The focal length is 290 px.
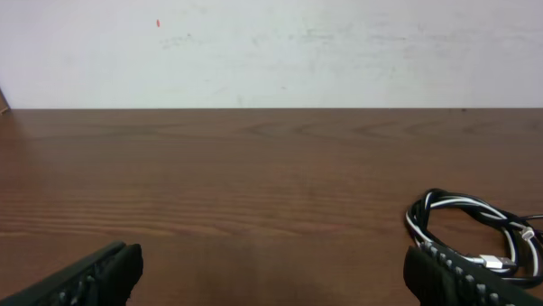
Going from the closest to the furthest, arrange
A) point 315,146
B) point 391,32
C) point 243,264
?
point 243,264 → point 315,146 → point 391,32

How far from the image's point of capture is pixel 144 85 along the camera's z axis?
59.1 cm

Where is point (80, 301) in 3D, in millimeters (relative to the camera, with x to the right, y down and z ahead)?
(-43, 33, 65)

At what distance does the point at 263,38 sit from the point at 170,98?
22.8cm

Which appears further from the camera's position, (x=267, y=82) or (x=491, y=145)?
(x=267, y=82)

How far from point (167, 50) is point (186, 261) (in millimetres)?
418

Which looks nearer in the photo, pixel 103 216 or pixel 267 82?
pixel 103 216

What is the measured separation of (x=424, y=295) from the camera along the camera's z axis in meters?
0.083

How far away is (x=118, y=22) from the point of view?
0.532 meters

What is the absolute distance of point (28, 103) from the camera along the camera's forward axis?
614mm

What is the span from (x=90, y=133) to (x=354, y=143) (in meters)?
0.463

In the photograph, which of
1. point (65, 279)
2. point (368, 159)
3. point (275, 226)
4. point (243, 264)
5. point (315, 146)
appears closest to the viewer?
point (65, 279)

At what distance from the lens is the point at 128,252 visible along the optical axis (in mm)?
85

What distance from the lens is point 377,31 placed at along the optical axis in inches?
21.11

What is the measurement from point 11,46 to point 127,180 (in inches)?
16.14

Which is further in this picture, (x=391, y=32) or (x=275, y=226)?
(x=391, y=32)

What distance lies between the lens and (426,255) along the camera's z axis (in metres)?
0.080

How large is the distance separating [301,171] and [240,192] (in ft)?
0.316

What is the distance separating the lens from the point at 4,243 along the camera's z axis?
0.310 meters

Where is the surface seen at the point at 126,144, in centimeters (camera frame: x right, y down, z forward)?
(-24.0, -1.3, 48.7)

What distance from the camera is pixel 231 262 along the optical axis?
0.288m

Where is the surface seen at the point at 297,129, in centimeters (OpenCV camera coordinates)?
(4.6, -4.2, 52.8)

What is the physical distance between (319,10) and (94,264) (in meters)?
0.543
